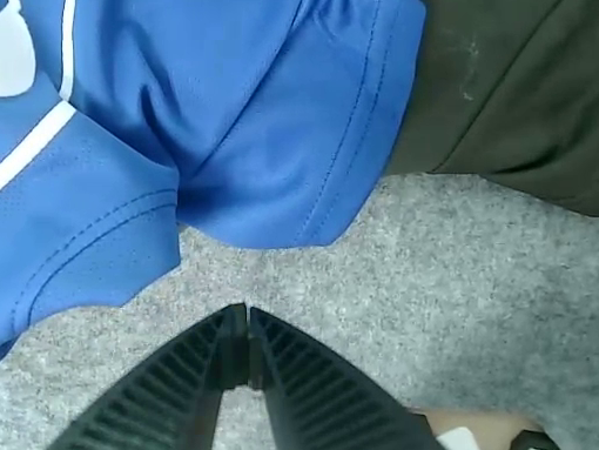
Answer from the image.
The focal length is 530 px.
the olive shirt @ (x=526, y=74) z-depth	19.5 centimeters.
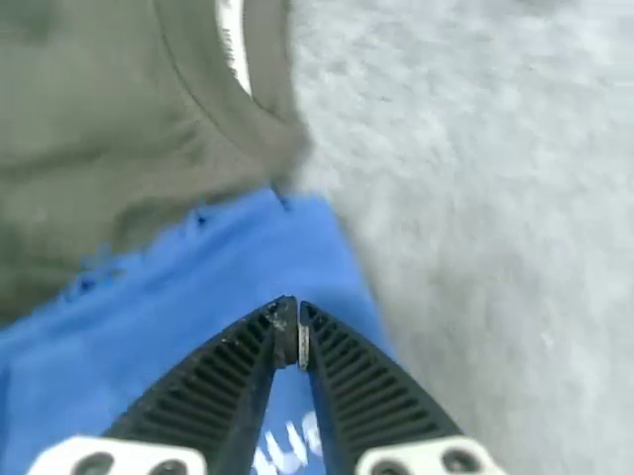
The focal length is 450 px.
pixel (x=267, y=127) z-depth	16.8 centimeters.
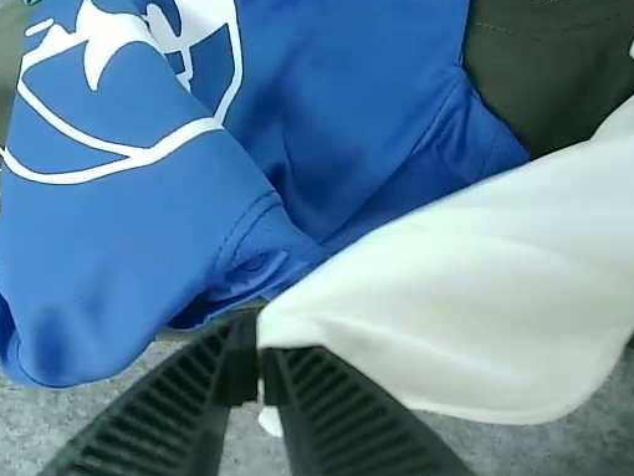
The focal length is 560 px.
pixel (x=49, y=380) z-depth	19.6 centimeters.
